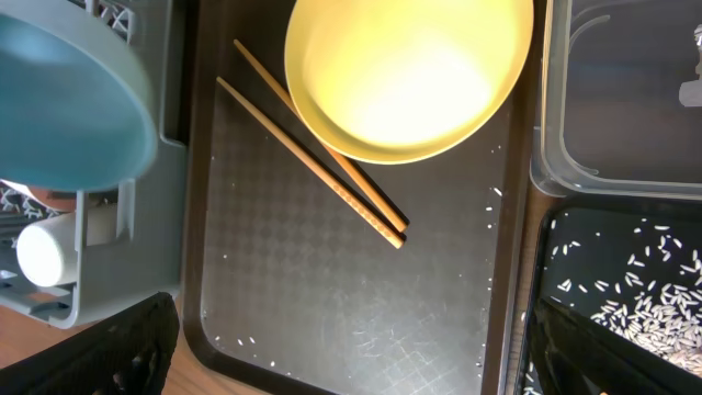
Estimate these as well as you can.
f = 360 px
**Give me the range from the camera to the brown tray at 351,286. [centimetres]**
29.7 cm

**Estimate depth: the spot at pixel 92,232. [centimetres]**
30.1 cm

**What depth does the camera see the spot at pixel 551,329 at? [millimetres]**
84 mm

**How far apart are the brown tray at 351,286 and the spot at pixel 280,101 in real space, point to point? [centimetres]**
17.6 cm

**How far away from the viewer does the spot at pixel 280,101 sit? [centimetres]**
32.3 cm

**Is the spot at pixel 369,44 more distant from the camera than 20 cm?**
yes

